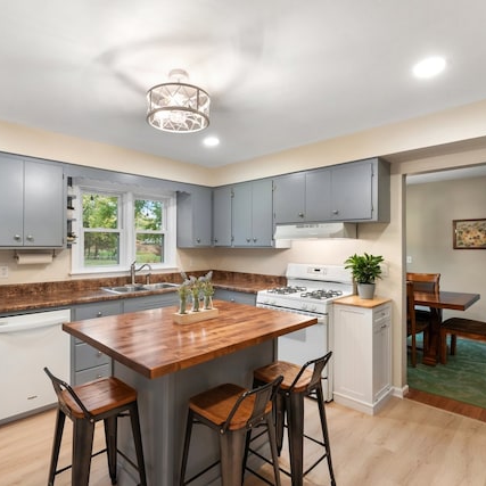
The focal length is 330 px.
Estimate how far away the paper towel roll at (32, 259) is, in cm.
334.4
